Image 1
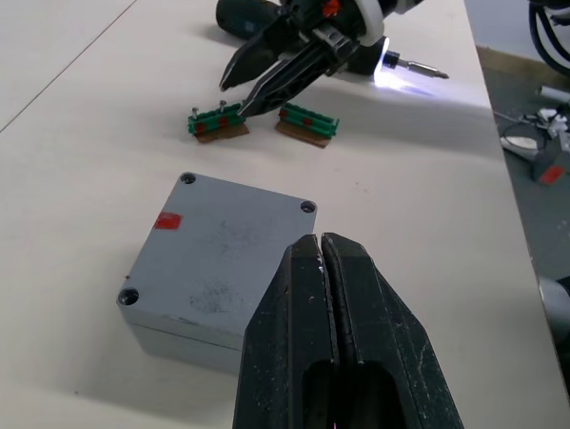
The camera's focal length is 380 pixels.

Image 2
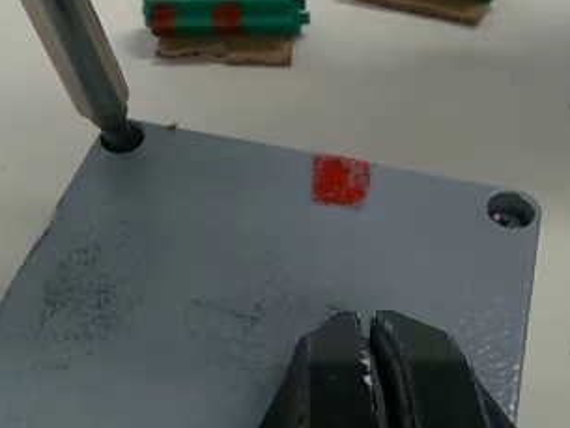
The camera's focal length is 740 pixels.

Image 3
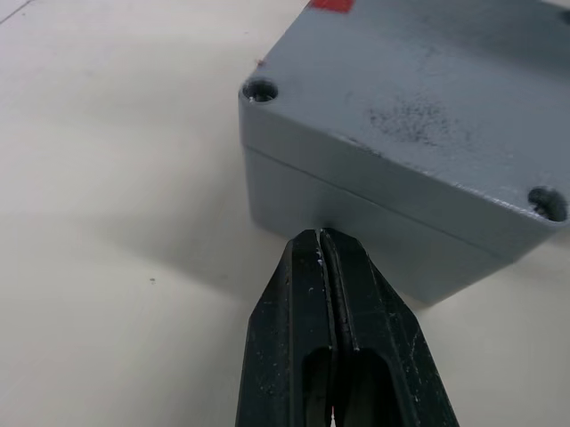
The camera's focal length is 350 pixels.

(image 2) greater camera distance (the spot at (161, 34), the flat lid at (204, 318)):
the spot at (161, 34)
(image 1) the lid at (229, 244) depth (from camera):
16.5 cm
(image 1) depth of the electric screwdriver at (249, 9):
36.0 cm
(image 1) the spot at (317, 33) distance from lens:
25.3 cm
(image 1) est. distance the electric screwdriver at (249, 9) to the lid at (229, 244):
28.7 cm
